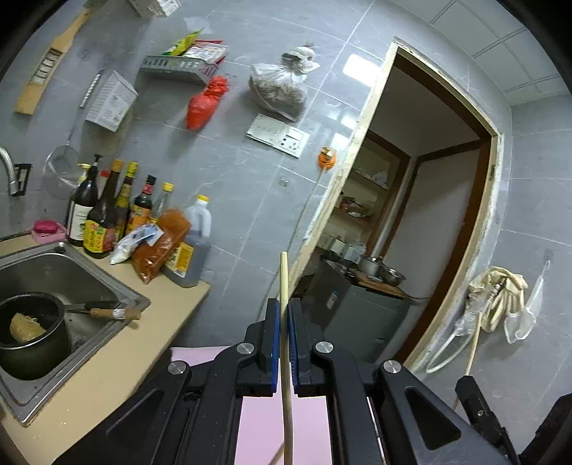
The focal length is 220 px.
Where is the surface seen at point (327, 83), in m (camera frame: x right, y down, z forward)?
(0.147, -0.544, 0.562)

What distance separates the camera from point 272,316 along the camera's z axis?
101 mm

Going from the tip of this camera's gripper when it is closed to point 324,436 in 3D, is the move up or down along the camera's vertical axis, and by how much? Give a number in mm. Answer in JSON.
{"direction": "down", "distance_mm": 296}

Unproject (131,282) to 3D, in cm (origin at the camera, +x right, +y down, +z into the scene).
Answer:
(-37.7, 8.3, 44.9)

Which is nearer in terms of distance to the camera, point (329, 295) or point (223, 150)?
point (223, 150)

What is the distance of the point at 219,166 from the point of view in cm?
60.7

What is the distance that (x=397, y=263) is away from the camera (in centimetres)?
153.4

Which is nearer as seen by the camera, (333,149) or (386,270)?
(333,149)

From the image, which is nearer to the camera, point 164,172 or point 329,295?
point 164,172

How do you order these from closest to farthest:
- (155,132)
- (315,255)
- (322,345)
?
1. (322,345)
2. (155,132)
3. (315,255)

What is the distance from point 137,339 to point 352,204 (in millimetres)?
1979

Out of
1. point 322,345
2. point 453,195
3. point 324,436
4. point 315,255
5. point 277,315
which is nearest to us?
point 322,345

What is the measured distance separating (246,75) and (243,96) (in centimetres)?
8.8

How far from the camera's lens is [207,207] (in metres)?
0.63

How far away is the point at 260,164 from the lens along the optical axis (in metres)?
0.61

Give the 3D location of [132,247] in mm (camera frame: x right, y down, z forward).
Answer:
(-408, -5, 498)

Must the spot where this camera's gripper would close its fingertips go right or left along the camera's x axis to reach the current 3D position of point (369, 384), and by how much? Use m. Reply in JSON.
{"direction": "right", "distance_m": 0.031}

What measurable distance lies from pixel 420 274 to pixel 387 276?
9.44 inches

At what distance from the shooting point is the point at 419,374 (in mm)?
782

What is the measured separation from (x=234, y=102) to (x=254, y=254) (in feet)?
1.61

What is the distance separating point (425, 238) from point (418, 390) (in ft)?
5.17

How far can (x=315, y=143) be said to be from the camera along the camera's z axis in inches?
23.75

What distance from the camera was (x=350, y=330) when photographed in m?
1.13

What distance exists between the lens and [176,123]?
1.877 feet

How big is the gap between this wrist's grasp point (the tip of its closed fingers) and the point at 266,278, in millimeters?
554

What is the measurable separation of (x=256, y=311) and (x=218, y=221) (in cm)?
31.0

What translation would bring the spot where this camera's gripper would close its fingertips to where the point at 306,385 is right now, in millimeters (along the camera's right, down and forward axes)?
(8, 11, -67)
